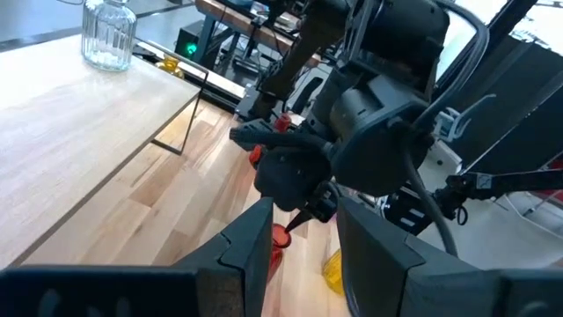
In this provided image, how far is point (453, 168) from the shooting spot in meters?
3.864

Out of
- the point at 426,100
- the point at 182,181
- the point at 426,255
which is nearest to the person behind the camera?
the point at 426,255

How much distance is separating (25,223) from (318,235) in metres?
0.440

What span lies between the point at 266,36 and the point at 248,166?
3.927 feet

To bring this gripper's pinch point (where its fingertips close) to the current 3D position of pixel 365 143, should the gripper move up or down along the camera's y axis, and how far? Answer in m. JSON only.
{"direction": "up", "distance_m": 0.030}

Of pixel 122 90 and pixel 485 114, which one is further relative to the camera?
pixel 485 114

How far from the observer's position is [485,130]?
363.6cm

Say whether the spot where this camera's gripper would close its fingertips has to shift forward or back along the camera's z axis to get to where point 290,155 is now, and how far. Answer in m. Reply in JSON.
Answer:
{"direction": "forward", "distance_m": 0.159}

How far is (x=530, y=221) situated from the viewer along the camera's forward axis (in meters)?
3.758

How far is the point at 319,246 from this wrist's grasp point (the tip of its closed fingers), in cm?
44.7

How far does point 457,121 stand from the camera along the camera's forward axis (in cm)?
359.8

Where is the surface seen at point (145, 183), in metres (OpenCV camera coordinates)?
(-0.225, 0.037, 0.464)

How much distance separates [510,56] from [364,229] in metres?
4.414

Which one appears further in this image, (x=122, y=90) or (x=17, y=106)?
(x=122, y=90)

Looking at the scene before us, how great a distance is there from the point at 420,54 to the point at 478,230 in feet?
11.089

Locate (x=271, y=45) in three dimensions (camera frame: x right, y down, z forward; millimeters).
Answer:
(-67, -655, 1611)

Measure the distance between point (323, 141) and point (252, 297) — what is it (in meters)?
0.212

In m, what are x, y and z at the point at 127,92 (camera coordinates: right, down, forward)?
(-0.209, -0.092, 0.381)

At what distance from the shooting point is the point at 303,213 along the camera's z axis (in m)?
0.327

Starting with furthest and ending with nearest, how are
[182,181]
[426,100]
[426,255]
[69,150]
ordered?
[182,181], [69,150], [426,100], [426,255]

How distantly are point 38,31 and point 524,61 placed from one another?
479.0 centimetres

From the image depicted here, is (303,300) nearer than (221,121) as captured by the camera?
Yes

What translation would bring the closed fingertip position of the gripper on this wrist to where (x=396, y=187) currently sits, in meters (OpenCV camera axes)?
(0.074, 0.001, 0.102)

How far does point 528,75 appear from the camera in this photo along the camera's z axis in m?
3.311

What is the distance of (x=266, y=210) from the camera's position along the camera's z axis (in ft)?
0.304

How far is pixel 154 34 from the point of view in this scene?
112.60 inches

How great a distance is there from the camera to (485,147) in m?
3.678
